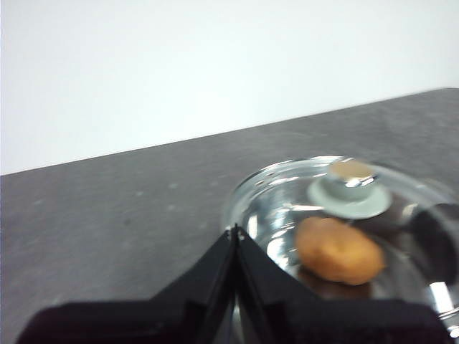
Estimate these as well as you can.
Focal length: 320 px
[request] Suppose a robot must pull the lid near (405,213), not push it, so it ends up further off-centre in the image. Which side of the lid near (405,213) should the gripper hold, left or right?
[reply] right
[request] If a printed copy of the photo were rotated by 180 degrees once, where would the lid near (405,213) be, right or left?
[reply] left
